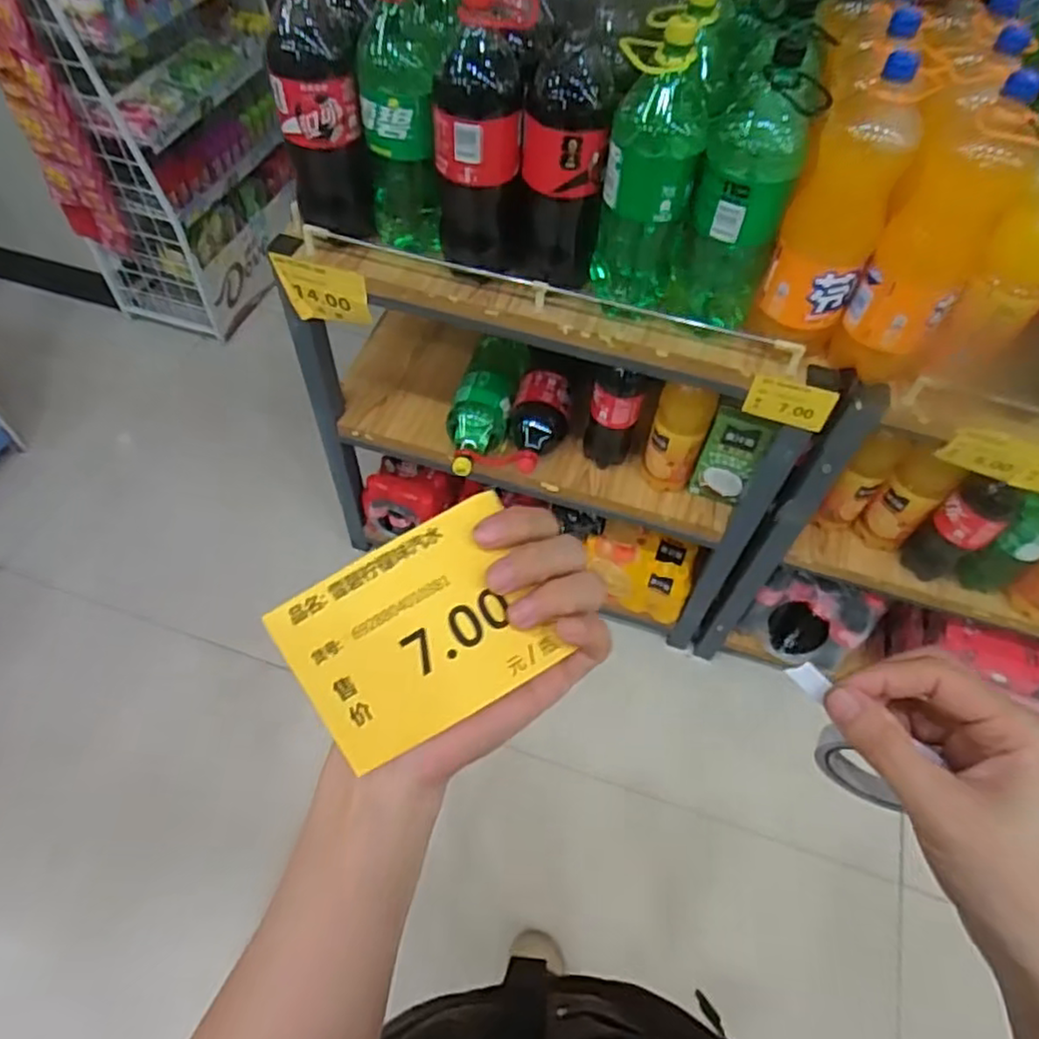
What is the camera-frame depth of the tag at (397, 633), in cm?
27.3
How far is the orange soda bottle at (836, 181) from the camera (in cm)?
78.9
